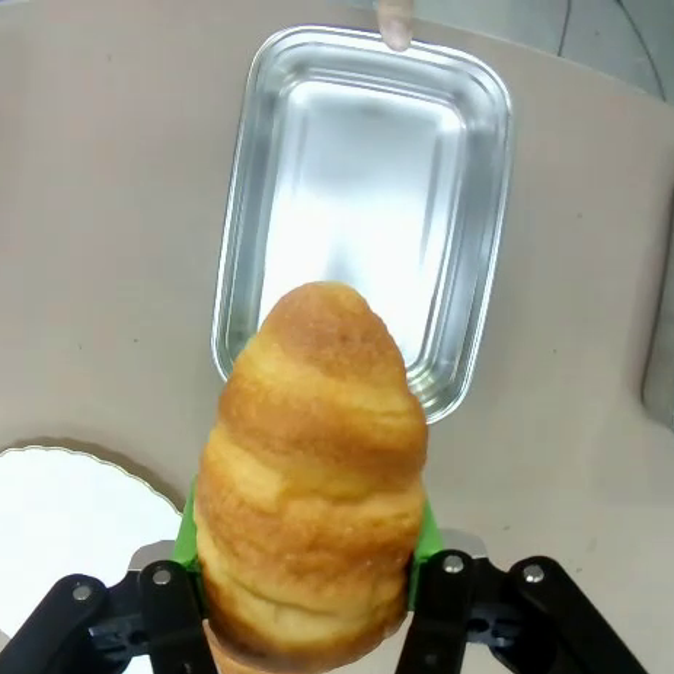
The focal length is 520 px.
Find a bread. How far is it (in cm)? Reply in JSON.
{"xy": [313, 481], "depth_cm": 9.9}
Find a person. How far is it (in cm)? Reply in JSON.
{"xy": [395, 21], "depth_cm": 19.7}
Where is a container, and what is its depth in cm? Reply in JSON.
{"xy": [360, 219], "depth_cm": 28.2}
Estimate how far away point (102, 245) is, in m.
0.296
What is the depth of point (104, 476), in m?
0.315
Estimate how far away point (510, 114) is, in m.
0.213
